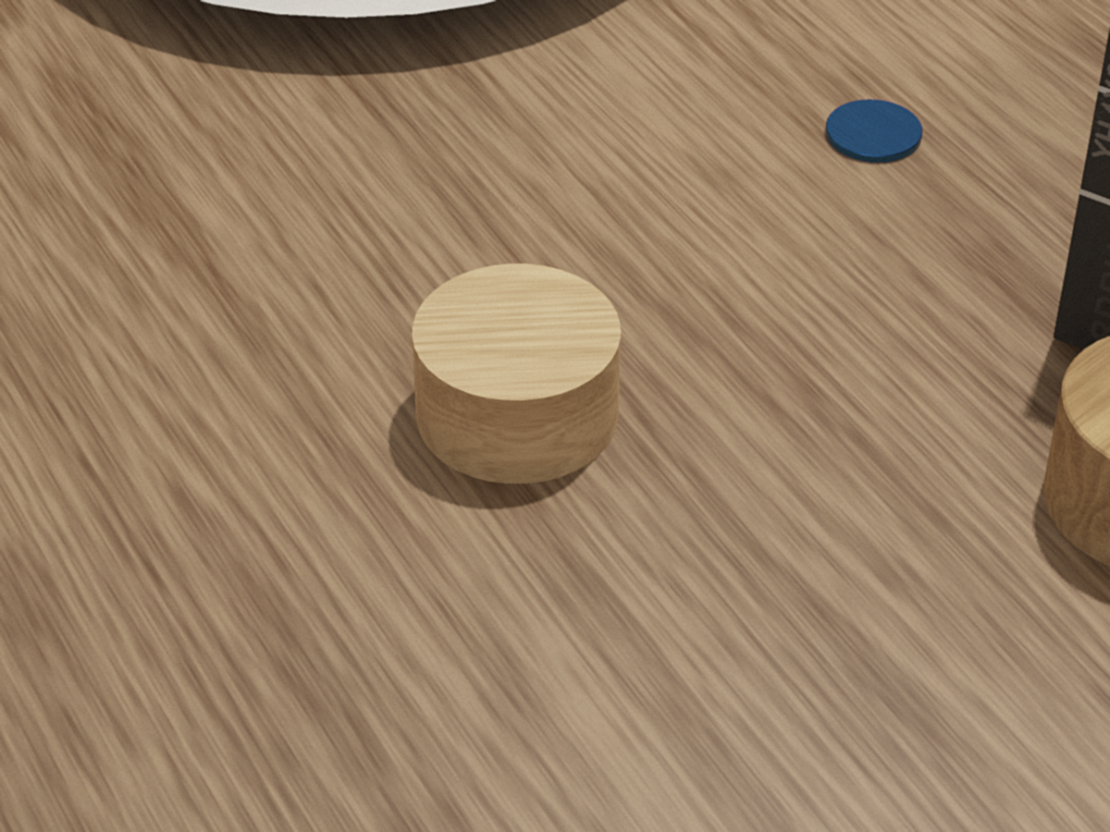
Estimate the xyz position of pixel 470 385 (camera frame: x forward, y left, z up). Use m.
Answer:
(0.453, 0.015, 0.005)

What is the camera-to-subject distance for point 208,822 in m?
0.41

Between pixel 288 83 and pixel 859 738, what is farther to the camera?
pixel 288 83

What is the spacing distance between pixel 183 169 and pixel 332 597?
0.13m

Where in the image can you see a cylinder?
(516, 373)

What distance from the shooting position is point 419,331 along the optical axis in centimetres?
46.4

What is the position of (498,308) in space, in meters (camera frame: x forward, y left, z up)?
(0.469, 0.011, 0.020)

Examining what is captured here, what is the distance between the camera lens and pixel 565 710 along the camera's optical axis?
424mm

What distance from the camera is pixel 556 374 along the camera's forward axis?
455mm

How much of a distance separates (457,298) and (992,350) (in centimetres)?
10.7

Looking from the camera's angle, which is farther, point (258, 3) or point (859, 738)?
point (258, 3)

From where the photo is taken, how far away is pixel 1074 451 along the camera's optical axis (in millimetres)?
442

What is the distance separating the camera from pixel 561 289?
0.47 metres

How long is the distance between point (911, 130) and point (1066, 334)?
0.07 metres

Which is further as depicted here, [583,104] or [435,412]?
[583,104]

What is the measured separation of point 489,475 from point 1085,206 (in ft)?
0.40

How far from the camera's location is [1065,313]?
19.24 inches

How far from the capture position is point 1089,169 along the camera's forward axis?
1.525ft
